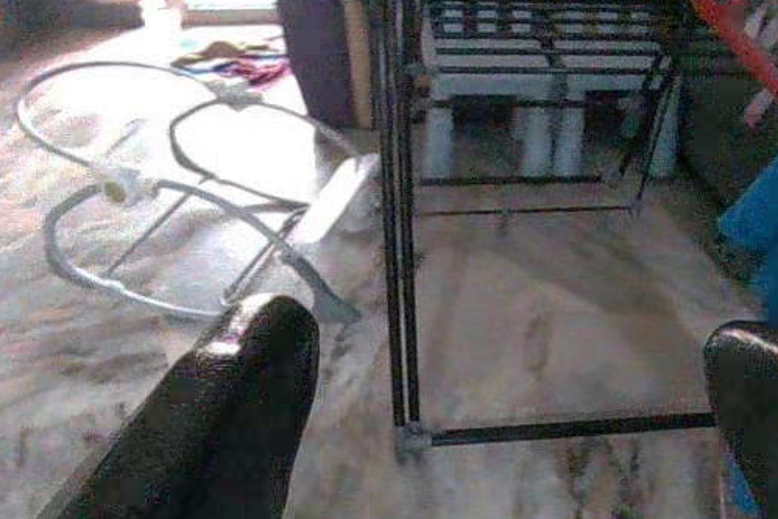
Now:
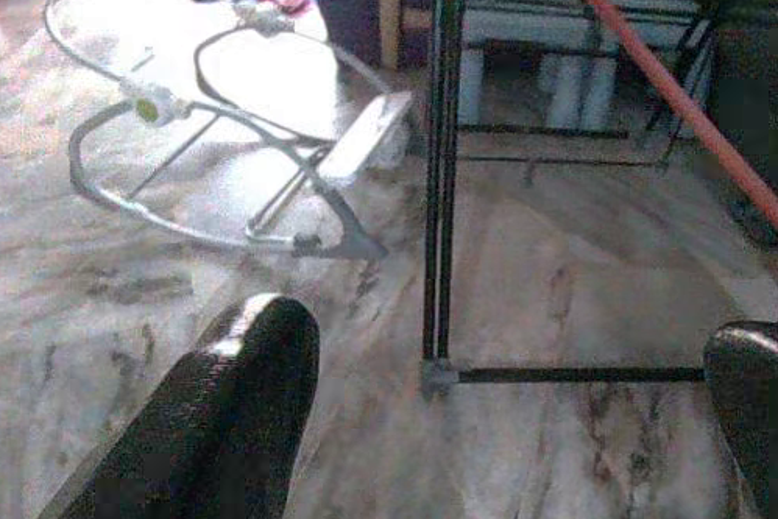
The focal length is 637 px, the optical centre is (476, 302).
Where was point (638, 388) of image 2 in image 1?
[618, 440]
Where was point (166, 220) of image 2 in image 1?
[142, 295]
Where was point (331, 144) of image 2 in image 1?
[306, 207]
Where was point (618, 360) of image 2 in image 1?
[598, 411]
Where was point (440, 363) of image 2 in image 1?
[412, 426]
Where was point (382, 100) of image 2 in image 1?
[352, 162]
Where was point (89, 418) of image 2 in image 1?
hidden
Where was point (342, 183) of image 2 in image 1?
[312, 247]
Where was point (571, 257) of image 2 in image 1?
[546, 307]
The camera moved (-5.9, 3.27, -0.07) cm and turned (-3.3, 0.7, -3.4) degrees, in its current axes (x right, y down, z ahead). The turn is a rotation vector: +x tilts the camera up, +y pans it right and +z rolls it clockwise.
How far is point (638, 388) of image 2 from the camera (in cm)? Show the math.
Same point in image 1: (618, 440)
Lens distortion: small
With the camera's turn undone = (618, 440) rotated by (3.3, -0.7, 3.4) degrees = (601, 410)
Shift in x = 601 - 638 = -37 px
Pixels from centre = 601 - 476 = 125 px
Depth = (focal length * move right - pixels from centre * move ahead) / shift = (637 * (-5.9) - 125 * (-0.07)) / (-37) = (-3758.3 - (-8.75)) / (-37) = -3749.55 / (-37) = 101.3 cm
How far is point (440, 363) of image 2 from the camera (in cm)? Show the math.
Same point in image 1: (412, 426)
Lens distortion: small
With the camera's turn undone = (412, 426) rotated by (3.3, -0.7, 3.4) degrees = (399, 384)
Shift in x = 399 - 440 = -41 px
Pixels from centre = 399 - 476 = -77 px
Depth = (focal length * move right - pixels from centre * move ahead) / shift = (637 * (-5.9) - (-77) * (-0.07)) / (-41) = (-3758.3 - 5.39) / (-41) = -3763.69 / (-41) = 91.8 cm
